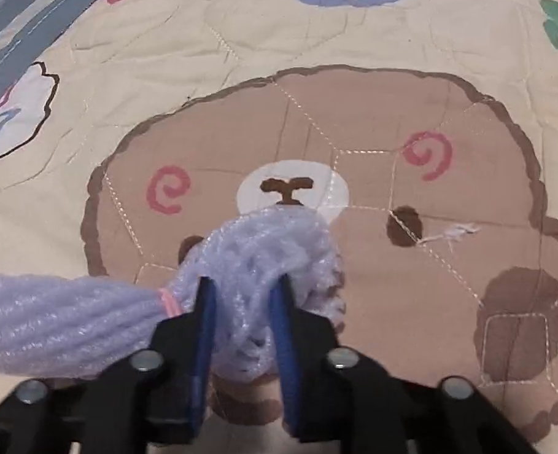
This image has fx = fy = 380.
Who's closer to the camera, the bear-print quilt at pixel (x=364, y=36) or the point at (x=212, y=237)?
The point at (x=212, y=237) is closer to the camera.

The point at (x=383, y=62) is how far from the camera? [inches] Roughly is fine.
Depth: 7 inches.

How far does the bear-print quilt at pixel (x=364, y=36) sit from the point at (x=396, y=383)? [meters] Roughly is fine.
I get 0.19 meters.

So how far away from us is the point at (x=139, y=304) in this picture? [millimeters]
118 millimeters or so.

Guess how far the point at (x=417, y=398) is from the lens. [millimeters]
Roughly 73 millimeters from the viewpoint.

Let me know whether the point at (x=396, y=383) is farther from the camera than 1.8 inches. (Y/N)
Y

